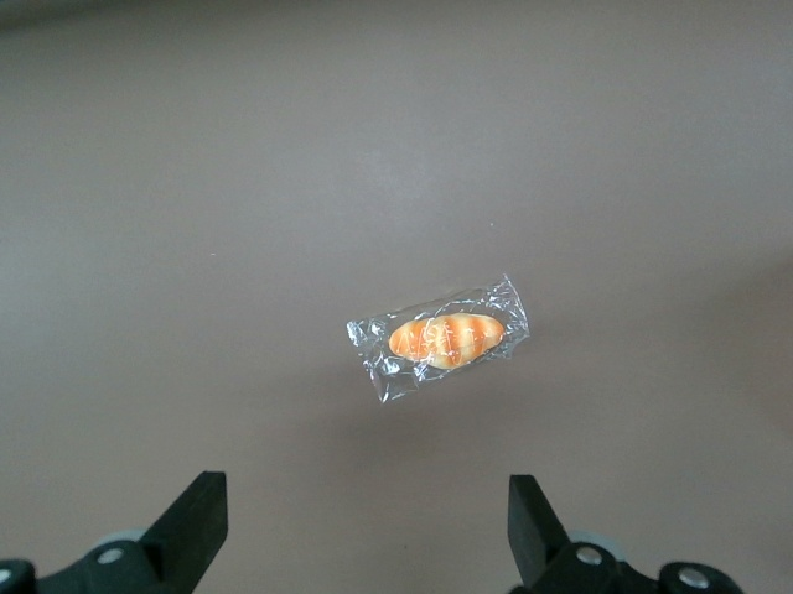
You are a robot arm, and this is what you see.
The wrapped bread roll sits fifty-four centimetres from the camera.
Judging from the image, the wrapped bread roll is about thirteen centimetres long.
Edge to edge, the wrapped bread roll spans six centimetres.
